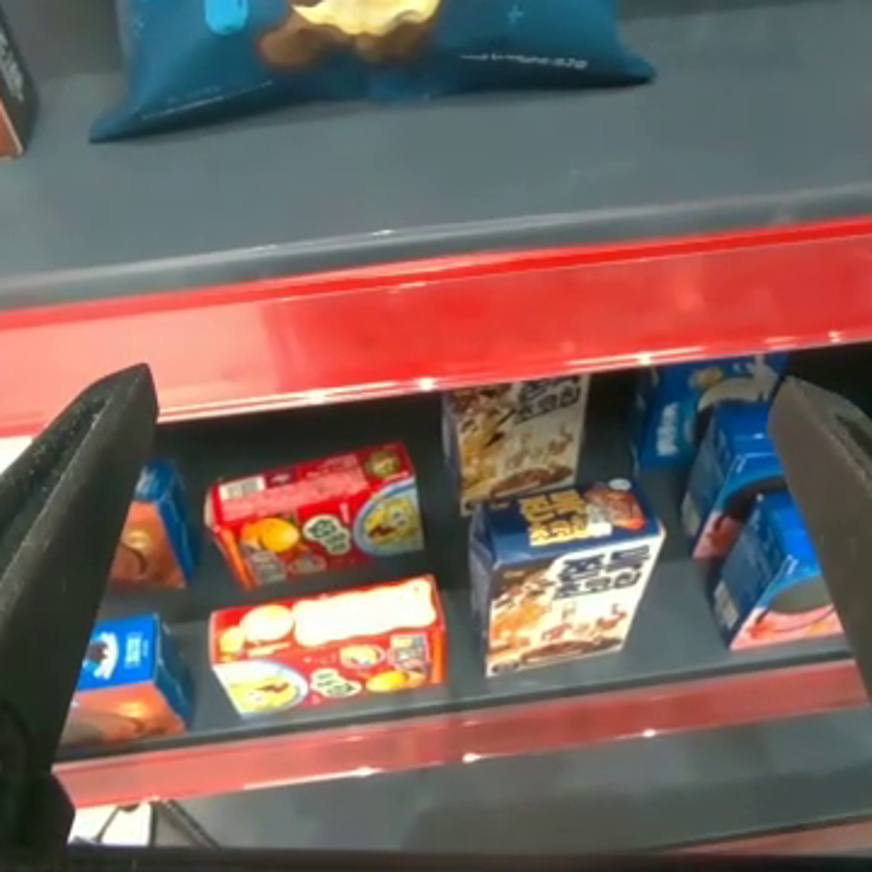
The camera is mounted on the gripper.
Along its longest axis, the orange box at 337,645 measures 15.4 cm.
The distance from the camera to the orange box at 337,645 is 52.6 cm.
